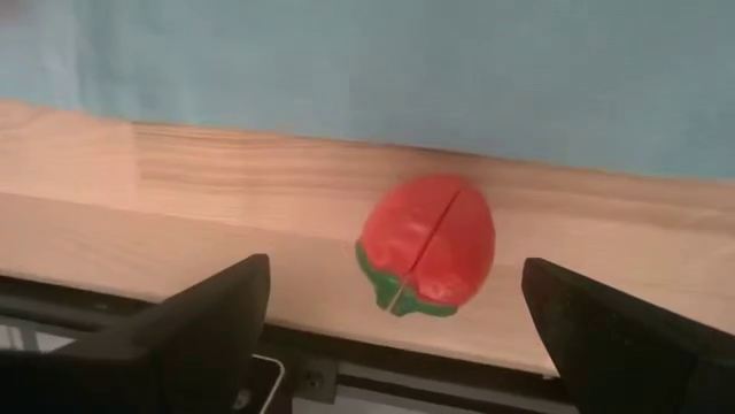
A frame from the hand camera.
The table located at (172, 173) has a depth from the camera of 158 millimeters.
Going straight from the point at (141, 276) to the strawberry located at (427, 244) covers 150 millimeters.
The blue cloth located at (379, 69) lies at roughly 127 millimeters from the camera.
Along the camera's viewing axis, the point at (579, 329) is 82 millimeters out.
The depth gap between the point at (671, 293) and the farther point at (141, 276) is 48 millimeters.
